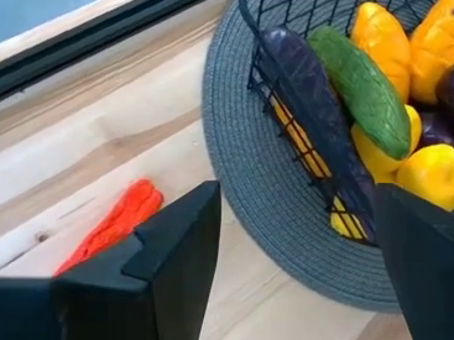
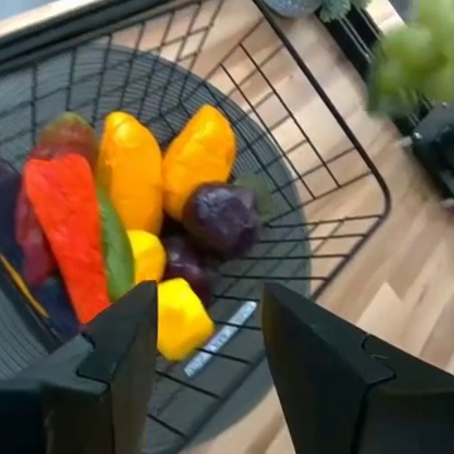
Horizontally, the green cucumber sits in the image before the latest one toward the right.
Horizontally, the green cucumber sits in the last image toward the left.
